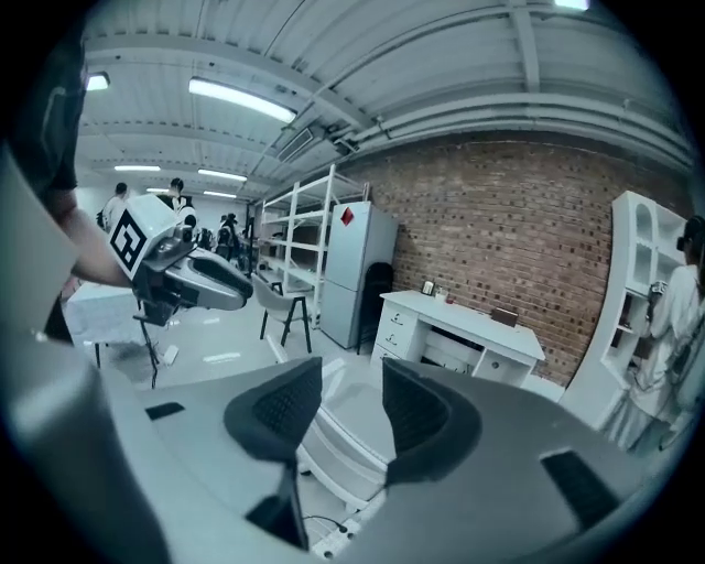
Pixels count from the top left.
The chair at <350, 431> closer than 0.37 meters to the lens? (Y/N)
N
